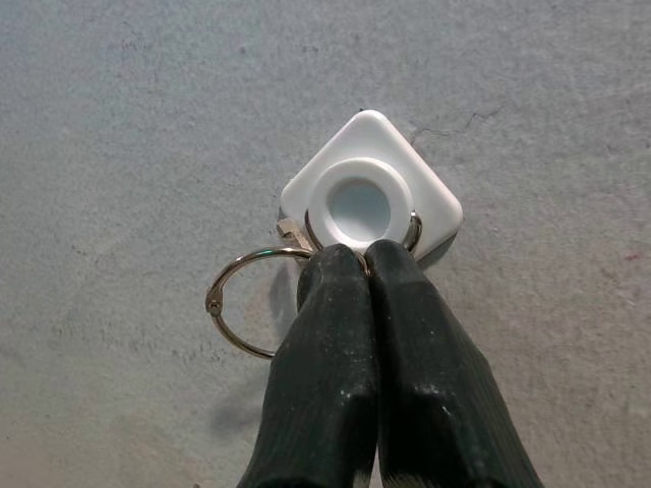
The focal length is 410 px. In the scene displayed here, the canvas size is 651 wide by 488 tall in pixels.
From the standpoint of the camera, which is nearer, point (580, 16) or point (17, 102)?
point (580, 16)

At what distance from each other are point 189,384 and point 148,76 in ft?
0.380

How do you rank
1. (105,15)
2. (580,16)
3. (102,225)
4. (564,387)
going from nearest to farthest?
(580,16) < (564,387) < (105,15) < (102,225)

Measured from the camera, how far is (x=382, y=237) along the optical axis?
110 millimetres

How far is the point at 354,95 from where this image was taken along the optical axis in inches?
4.37

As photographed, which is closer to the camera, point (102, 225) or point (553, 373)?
point (553, 373)

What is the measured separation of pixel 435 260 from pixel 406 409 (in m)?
0.062

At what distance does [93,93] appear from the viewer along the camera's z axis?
149mm

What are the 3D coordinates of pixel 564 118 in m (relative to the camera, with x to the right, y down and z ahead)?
(0.054, -0.027, 0.093)

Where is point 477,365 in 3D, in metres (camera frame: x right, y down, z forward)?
(0.023, 0.019, 0.063)

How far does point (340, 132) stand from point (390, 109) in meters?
0.015

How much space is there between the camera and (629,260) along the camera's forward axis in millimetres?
95

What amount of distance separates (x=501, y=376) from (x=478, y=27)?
9.0 centimetres

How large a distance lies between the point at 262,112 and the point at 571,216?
8.8 centimetres

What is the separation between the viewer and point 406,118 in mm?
107

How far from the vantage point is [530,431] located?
114mm

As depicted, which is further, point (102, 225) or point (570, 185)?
point (102, 225)

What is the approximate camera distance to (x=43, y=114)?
162 millimetres

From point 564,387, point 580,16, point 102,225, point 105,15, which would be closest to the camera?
point 580,16

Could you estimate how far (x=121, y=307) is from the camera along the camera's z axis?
0.561 ft

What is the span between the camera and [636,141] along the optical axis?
0.088 meters

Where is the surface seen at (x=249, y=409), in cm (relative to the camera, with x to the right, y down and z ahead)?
(-2.9, 6.4, 15.4)
